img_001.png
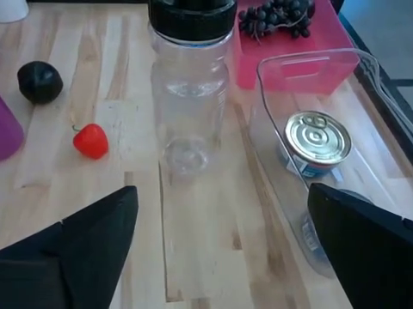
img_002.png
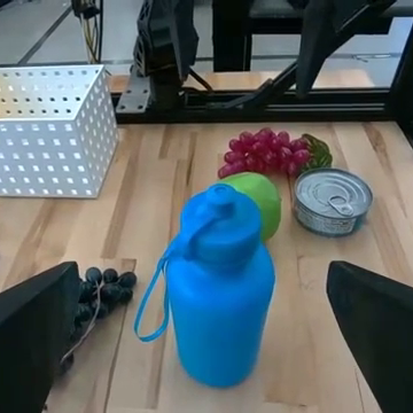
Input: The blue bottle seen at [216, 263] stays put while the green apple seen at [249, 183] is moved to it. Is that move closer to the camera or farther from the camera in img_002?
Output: closer
